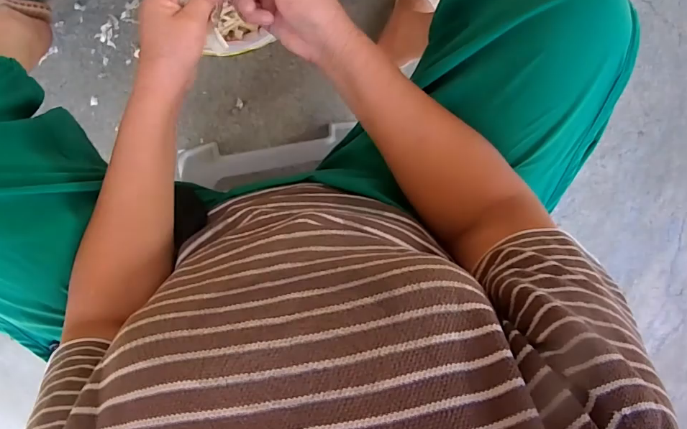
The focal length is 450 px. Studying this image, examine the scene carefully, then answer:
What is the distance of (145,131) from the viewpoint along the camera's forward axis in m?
0.325

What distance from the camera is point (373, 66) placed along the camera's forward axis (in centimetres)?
35.8

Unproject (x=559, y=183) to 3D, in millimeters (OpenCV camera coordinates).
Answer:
(217, -29, 406)

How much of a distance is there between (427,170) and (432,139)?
0.086 feet

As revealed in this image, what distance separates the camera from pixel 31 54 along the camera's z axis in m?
0.481

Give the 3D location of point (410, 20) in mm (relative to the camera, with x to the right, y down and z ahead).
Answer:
(118, -313, 670)

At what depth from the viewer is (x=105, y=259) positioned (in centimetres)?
31.9

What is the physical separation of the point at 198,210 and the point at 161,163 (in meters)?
0.078

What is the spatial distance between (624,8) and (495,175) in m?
0.207

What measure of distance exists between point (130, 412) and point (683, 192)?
4.805 feet

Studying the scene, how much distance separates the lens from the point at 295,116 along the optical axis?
0.791m

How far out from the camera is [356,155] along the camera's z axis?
0.484 metres

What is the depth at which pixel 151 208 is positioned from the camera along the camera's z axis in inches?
13.20

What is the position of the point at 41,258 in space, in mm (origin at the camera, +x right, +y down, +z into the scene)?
(-247, 38, 304)

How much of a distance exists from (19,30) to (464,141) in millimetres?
604

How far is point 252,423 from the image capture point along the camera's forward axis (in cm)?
19.1

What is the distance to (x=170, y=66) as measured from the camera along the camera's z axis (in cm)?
31.9
